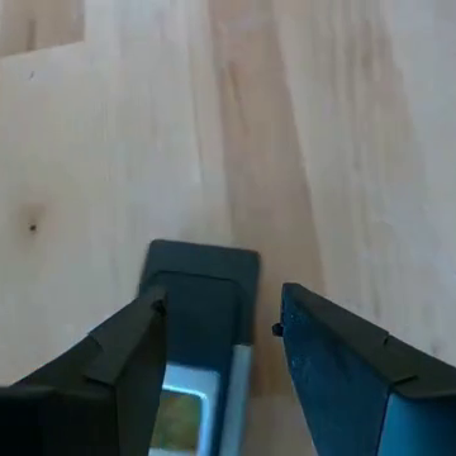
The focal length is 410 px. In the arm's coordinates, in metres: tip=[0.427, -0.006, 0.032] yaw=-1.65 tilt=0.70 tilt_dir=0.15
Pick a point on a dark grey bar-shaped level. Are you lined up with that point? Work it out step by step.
Dark grey bar-shaped level: at (196, 335)
Where the gripper would land, going straight down: (238, 314)
Gap right in the image ≈ -0.012 m
Gap up in the image ≈ -0.007 m
Image right, in the arm's axes = (cos(yaw), sin(yaw)) = (cos(-1.65), sin(-1.65)) = (-0.079, -0.997)
Image up, in the arm's axes = (-sin(yaw), cos(yaw)) = (0.997, -0.079)
Move = gap right × image right + gap up × image up = -0.012 × (-0.079, -0.997) + (-0.007) × (0.997, -0.079) = (-0.006, 0.013) m
Goal = tip + move = (0.427, -0.006) + (-0.006, 0.013) = (0.421, 0.007) m
Length of the move = √((-0.006)² + 0.013²) = 0.014 m
Lined up (within 0.02 m)? 0.014 < 0.02, so yes
